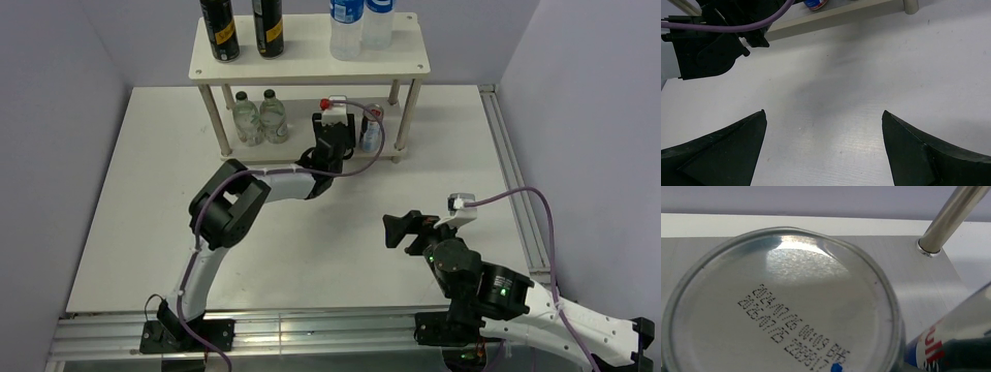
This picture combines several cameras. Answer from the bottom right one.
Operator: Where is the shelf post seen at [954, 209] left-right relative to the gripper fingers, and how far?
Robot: Right: 14.7 cm
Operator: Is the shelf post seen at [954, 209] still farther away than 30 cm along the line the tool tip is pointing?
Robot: No
